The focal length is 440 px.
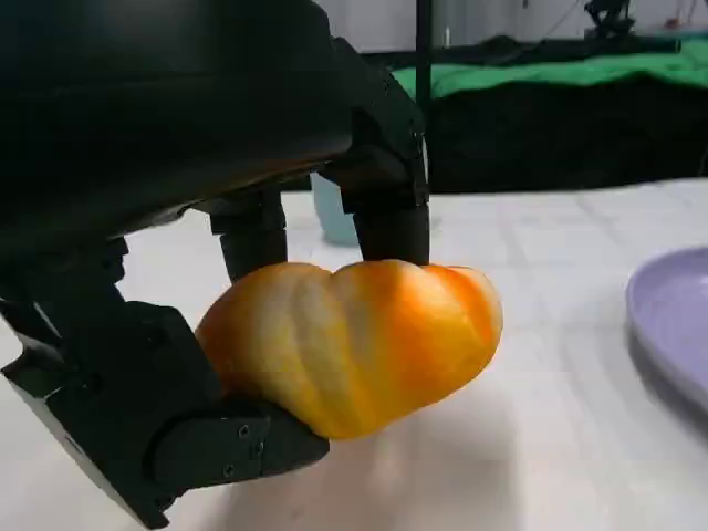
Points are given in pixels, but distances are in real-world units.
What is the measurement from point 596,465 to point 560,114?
0.655 metres

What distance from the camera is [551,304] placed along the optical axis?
0.288 m

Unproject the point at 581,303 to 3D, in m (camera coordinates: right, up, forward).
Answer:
(0.147, -0.024, 0.287)

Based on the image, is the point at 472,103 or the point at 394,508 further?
the point at 472,103

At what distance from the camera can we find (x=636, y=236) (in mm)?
377

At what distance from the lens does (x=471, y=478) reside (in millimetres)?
178

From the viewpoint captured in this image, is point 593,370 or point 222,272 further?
point 222,272

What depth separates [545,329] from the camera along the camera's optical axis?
0.872 ft

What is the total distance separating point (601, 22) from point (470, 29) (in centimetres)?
76.7

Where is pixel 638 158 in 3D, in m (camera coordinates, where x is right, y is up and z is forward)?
(0.453, 0.177, 0.700)

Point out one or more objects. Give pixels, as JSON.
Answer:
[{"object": "bread", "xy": [354, 339]}]

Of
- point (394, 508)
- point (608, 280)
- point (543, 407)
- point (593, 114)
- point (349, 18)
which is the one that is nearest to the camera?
point (394, 508)

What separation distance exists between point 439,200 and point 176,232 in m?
0.288

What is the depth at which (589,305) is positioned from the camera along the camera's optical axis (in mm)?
284

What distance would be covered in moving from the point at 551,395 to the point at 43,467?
242 mm

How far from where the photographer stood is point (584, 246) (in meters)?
0.365

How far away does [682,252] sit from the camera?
263mm

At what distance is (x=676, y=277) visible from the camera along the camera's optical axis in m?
0.262
